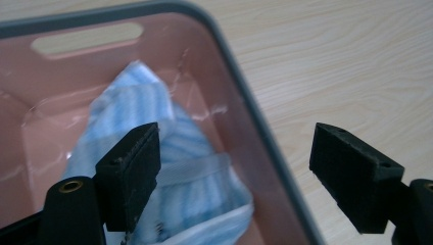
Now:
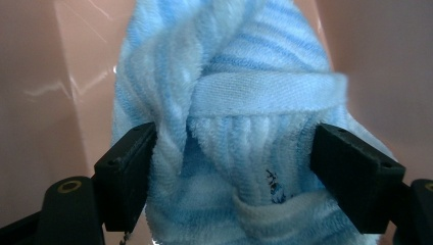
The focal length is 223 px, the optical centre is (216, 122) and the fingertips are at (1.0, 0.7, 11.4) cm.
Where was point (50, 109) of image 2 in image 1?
[10, 191]
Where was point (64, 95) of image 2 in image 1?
[22, 178]
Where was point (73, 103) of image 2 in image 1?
[28, 184]
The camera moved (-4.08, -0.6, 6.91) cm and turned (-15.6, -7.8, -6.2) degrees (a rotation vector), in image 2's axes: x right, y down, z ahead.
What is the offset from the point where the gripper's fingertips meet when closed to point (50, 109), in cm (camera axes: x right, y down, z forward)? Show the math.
Match in image 1: (10, 191)
Lens distortion: small
Corrected for the turn = (10, 191) rotated by (15.6, 7.8, 6.2) degrees = (63, 107)
Disparity in x = 63 - 50 = 13 px
Pixels from centre = 63 - 216 = -153 px
Depth = (focal length * move right - pixels from centre * move ahead) / disparity = (223 * (-4.08) - (-153) * 6.91) / 13 = (-909.84 - (-1057.23)) / 13 = 147.39 / 13 = 11.3 cm
Right of the camera = (x - centre x) * depth / focal length = (50 - 216) * 11.3 / 223 = -8.4 cm
Down from the camera = (y - centre y) * depth / focal length = (109 - 122) * 11.3 / 223 = -0.7 cm
From the fingertips = (right, down, depth) - fingertips = (-8.4, -0.7, 11.3) - (1.0, 0.7, 11.4) = (-9.4, -1.4, -0.1) cm
Between the fingers? no
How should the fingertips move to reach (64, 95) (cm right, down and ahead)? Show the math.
Match in image 1: (22, 178)
Lens distortion: small
Corrected for the turn = (22, 178) rotated by (15.6, 7.8, 6.2) degrees = (71, 97)
Disparity in x = 71 - 64 = 7 px, too small to triangulate
Depth ≈ 13.8 cm
Right of the camera = (x - centre x) * depth / focal length = (64 - 216) * 13.8 / 223 = -9.4 cm
Down from the camera = (y - centre y) * depth / focal length = (95 - 122) * 13.8 / 223 = -1.7 cm
From the fingertips = (right, down, depth) - fingertips = (-9.4, -1.7, 13.8) - (1.0, 0.7, 11.4) = (-10.4, -2.4, 2.4) cm
Between the fingers? no
